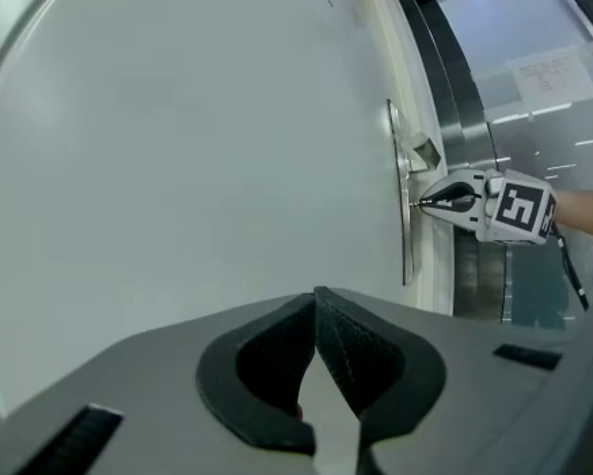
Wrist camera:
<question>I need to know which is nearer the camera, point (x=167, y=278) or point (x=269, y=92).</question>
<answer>point (x=167, y=278)</answer>
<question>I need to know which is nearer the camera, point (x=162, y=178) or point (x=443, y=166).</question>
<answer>point (x=162, y=178)</answer>
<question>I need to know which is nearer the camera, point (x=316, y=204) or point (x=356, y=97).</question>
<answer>point (x=316, y=204)</answer>
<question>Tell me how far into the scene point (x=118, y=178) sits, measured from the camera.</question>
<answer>approximately 0.077 m</answer>
